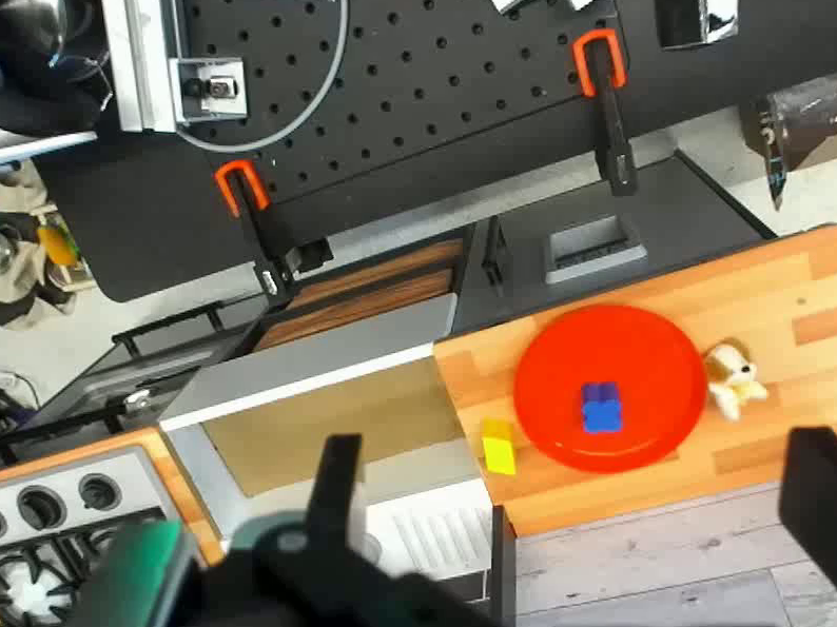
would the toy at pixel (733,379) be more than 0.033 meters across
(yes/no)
yes
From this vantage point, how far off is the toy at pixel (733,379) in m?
0.747 meters
